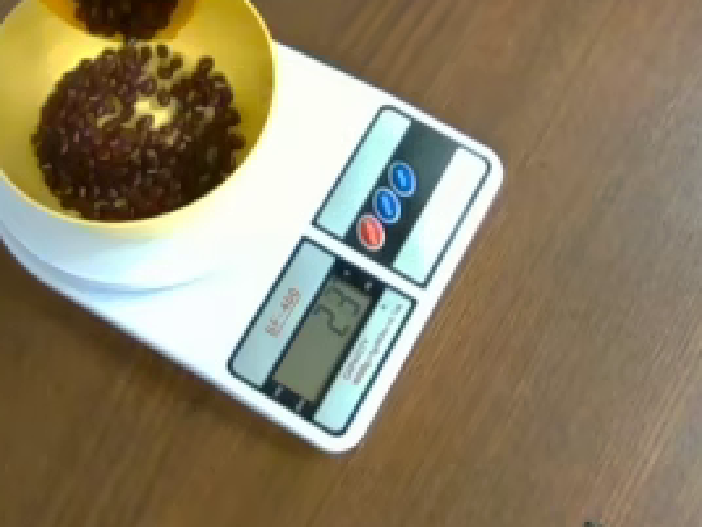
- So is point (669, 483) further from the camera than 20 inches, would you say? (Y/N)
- N
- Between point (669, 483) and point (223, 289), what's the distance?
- Around 7.7 inches, point to point.
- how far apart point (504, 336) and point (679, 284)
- The distance is about 3.1 inches.
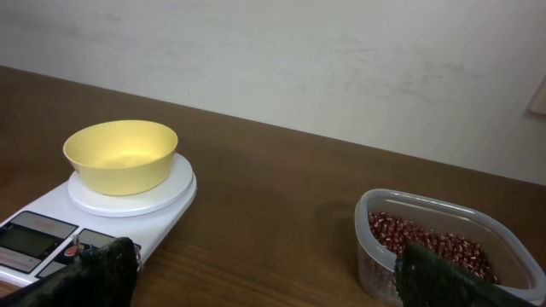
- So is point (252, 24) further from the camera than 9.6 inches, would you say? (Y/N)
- Y
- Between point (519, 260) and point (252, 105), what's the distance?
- Around 20.2 inches, point to point.
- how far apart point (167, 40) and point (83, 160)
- The distance is about 15.5 inches.
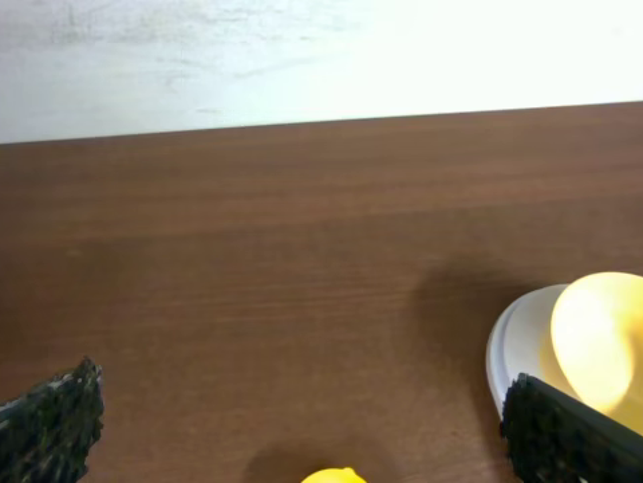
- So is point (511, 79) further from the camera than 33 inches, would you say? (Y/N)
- N
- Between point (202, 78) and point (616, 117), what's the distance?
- Around 19.9 inches, point to point.
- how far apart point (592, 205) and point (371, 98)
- The distance is about 10.5 inches.
